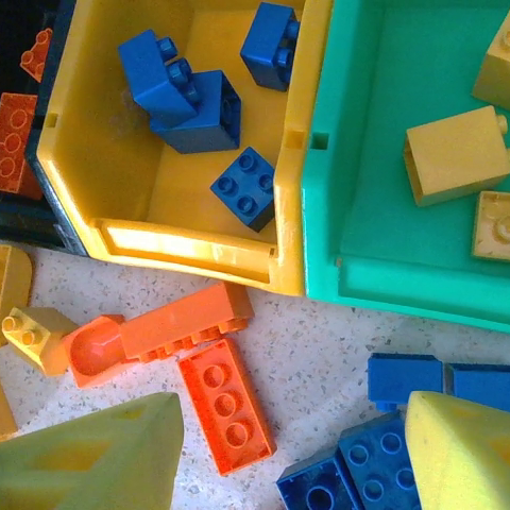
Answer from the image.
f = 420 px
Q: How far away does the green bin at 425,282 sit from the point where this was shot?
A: Approx. 6.7 inches.
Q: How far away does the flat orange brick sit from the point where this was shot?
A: Approx. 8.7 inches.
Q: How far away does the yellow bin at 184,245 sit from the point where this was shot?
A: Approx. 7.9 inches.
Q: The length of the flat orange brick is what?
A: Approx. 2.5 inches.
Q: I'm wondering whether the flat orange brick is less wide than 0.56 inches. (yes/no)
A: No.
